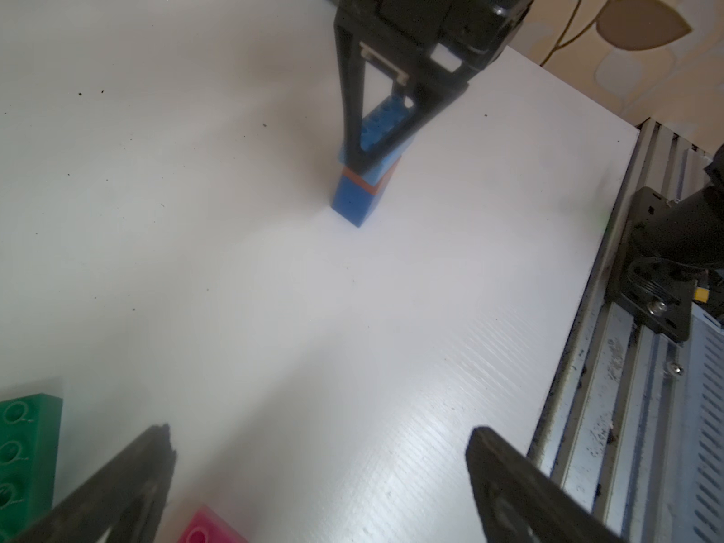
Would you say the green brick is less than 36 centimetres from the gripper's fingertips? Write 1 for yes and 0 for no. 1
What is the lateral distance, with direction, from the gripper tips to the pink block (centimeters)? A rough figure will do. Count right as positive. -5
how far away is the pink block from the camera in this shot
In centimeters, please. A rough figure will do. 15
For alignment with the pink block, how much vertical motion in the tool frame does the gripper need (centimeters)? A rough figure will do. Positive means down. 8
